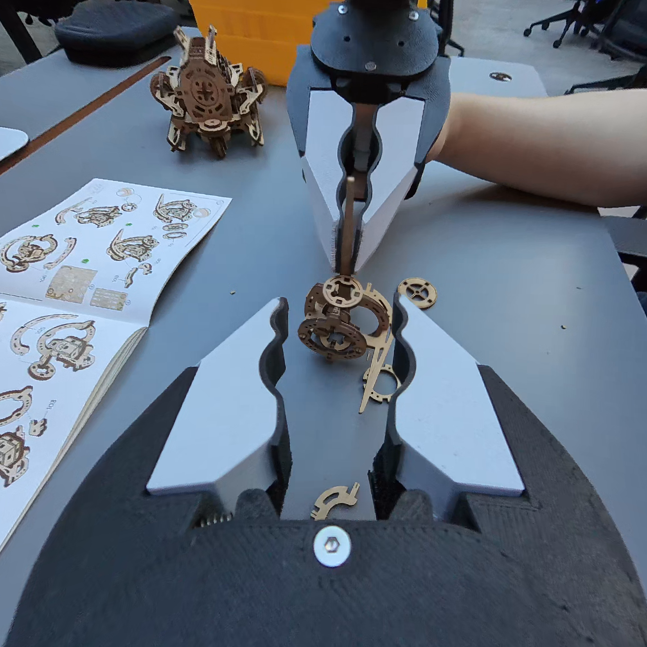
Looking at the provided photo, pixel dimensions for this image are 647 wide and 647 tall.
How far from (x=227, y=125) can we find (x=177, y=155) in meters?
0.066

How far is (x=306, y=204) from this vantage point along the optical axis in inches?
11.88

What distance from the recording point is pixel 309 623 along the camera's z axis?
4.2 centimetres

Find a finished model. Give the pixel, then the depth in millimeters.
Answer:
(206,94), 313 millimeters

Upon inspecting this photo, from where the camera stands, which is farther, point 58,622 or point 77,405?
point 77,405

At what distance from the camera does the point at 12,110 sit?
0.408 m

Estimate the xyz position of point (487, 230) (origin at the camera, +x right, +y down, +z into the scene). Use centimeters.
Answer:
(15.1, -8.5, 27.9)

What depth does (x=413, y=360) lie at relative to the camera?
9.3 cm

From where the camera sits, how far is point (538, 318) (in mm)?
222

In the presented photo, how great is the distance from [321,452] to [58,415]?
145mm

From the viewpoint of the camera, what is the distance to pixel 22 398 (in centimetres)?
18.6

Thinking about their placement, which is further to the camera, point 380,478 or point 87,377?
point 87,377

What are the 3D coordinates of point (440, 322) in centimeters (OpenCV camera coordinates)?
(8.6, -0.1, 22.2)

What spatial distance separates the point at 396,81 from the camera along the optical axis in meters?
0.175

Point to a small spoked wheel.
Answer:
(417, 293)

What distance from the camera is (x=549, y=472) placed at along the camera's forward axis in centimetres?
6.1

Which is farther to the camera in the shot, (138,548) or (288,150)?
(288,150)

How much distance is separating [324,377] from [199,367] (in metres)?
0.112

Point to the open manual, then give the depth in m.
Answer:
(68, 297), 0.231 m

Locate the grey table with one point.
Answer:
(495,276)

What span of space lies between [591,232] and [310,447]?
12.40 inches

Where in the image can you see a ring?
[379,378]
